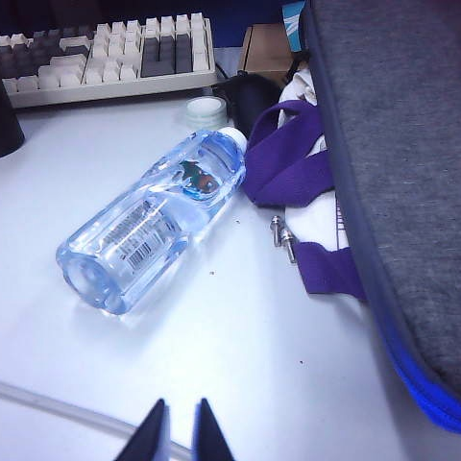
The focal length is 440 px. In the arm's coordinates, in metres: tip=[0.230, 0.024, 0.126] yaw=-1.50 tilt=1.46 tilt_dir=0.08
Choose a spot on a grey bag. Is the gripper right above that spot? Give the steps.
Grey bag: pixel (428, 192)
Going straight down, the gripper lands: below the image
Gap right in the image ≈ 0.112 m
Gap up in the image ≈ 0.145 m
Image right, in the arm's axes = (cos(yaw), sin(yaw)) = (cos(-1.50), sin(-1.50)) = (0.071, -0.997)
Image up, in the arm's axes = (-sin(yaw), cos(yaw)) = (0.997, 0.071)
Move = gap right · image right + gap up · image up = 0.112 · (0.071, -0.997) + 0.145 · (0.997, 0.071) = (0.153, -0.101) m
Target = tip + move = (0.230, 0.024) + (0.153, -0.101) = (0.383, -0.077) m
Length of the move = √(0.153² + (-0.101)²) = 0.183 m
Lined up (within 0.02 m)? 0.183 ≥ 0.02, so no
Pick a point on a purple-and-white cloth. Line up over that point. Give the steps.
Purple-and-white cloth: pixel (294, 172)
Going straight down, the gripper lands: below the image
Gap right in the image ≈ 0.049 m
Gap up in the image ≈ 0.215 m
Image right, in the arm's axes = (cos(yaw), sin(yaw)) = (cos(-1.50), sin(-1.50)) = (0.071, -0.997)
Image up, in the arm's axes = (-sin(yaw), cos(yaw)) = (0.997, 0.071)
Move = gap right · image right + gap up · image up = 0.049 · (0.071, -0.997) + 0.215 · (0.997, 0.071) = (0.218, -0.034) m
Target = tip + move = (0.230, 0.024) + (0.218, -0.034) = (0.448, -0.010) m
Length of the move = √(0.218² + (-0.034)²) = 0.221 m
Lined up already (within 0.02 m)? 0.221 ≥ 0.02, so no
